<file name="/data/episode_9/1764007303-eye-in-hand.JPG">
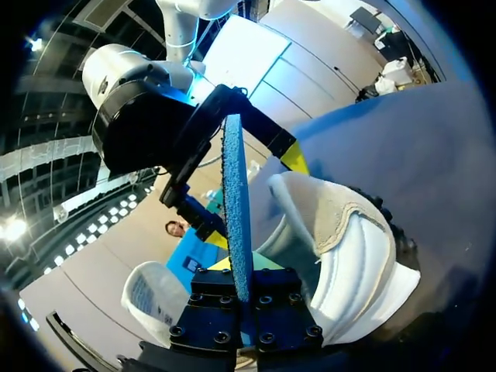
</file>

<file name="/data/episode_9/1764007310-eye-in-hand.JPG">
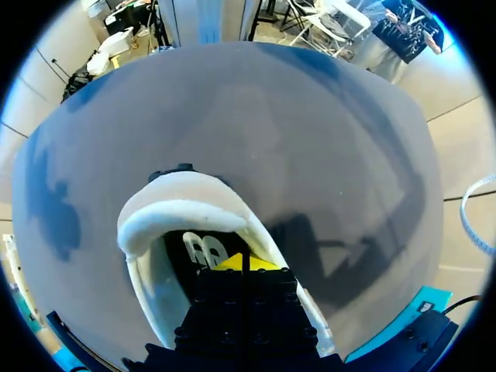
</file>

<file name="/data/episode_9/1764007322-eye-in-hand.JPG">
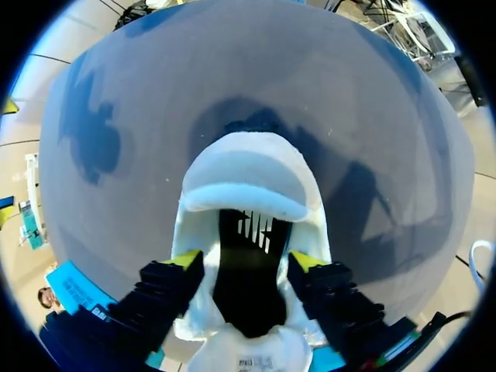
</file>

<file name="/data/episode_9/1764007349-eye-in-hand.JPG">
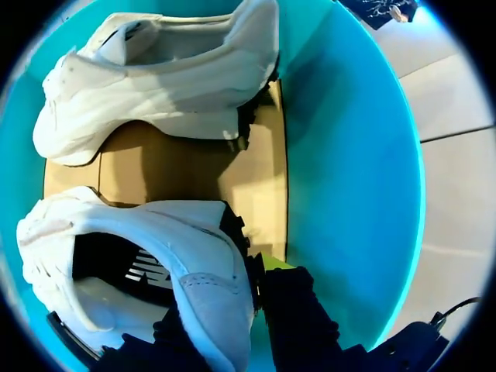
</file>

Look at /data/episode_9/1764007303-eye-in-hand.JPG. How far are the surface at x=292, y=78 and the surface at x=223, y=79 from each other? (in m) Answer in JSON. {"result_m": 0.93}
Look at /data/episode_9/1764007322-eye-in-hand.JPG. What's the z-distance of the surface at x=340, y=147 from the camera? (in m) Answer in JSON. {"result_m": 0.15}
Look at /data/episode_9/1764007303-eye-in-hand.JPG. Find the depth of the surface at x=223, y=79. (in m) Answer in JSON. {"result_m": 1.36}
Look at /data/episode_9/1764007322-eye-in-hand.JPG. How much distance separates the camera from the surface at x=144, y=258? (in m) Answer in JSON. {"result_m": 0.19}
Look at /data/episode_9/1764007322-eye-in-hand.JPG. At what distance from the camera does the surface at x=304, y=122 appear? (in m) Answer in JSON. {"result_m": 0.15}
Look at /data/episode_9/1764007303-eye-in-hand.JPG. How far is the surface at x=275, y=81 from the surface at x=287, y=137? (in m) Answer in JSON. {"result_m": 2.10}
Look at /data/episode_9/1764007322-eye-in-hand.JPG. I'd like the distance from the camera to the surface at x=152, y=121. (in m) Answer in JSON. {"result_m": 0.16}
